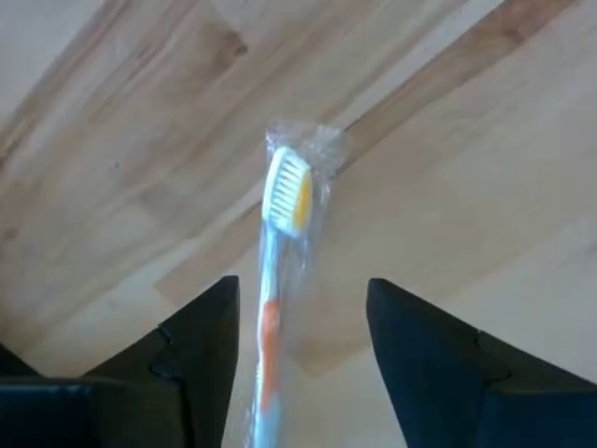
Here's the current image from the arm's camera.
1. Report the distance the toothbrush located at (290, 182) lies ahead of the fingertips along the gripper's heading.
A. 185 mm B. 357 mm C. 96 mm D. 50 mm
D.
